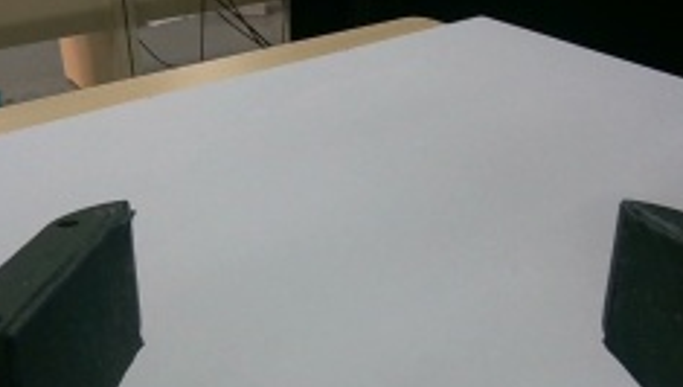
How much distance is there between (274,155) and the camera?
41.9 cm

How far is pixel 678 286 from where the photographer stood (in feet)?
0.29

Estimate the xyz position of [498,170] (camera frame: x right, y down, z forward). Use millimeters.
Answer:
(102, -15, 416)

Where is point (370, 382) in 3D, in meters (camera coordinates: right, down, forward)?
(0.012, 0.077, 0.258)

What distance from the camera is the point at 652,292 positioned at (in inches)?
3.66

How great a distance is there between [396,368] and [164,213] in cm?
16.5

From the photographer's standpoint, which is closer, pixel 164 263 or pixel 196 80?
pixel 164 263

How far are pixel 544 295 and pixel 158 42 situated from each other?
1.74 metres

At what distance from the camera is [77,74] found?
2170mm

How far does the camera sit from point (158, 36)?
182.8 centimetres

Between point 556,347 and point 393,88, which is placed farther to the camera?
point 393,88

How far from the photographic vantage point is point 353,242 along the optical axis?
1.117 feet

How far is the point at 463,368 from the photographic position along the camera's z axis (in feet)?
0.88

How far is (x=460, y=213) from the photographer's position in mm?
370

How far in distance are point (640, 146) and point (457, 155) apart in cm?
13.5

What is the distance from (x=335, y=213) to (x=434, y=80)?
0.757 ft

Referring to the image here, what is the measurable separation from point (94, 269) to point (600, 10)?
1.16 metres

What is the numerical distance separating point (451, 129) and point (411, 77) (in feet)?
0.34

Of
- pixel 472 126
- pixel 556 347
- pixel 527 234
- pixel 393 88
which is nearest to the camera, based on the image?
pixel 556 347

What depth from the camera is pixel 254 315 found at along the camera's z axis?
11.34 inches

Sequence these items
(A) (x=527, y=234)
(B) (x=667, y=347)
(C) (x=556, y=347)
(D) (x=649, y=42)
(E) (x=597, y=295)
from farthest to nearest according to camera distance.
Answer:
(D) (x=649, y=42)
(A) (x=527, y=234)
(E) (x=597, y=295)
(C) (x=556, y=347)
(B) (x=667, y=347)

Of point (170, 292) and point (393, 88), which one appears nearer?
point (170, 292)

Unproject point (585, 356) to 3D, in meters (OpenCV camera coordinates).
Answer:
(0.106, 0.071, 0.277)
